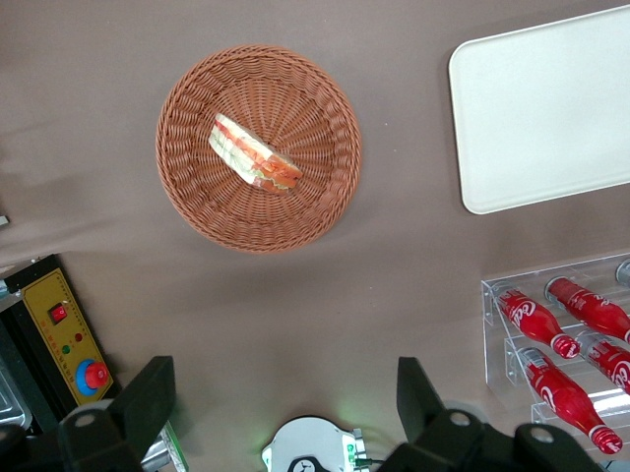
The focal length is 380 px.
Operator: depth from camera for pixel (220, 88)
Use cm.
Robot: 55.4 cm or so.
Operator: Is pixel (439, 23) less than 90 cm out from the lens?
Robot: yes
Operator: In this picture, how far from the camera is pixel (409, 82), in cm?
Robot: It's roughly 57.6 cm from the lens.
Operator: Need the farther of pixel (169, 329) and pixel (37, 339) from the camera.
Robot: My answer is pixel (169, 329).
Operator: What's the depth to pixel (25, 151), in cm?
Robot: Roughly 58.5 cm from the viewpoint.
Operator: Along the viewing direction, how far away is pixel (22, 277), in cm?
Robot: Pixel (22, 277) sits about 54.6 cm away.
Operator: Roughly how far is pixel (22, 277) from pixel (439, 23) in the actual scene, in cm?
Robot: Straight line: 70.9 cm.
